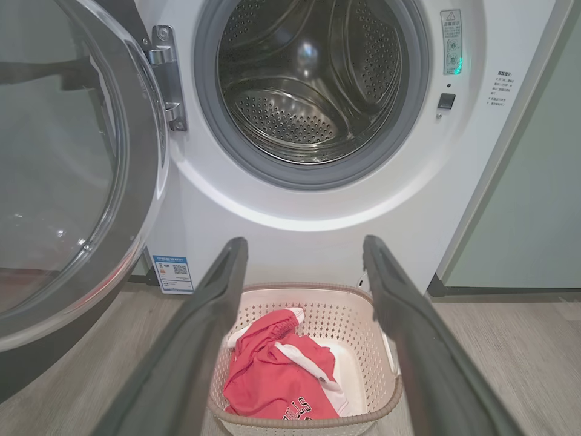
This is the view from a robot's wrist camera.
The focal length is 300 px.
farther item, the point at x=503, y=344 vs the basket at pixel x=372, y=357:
The point at x=503, y=344
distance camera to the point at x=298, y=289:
577 mm
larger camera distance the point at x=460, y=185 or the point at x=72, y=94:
The point at x=460, y=185
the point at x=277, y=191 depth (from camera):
543 mm
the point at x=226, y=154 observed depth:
501 mm
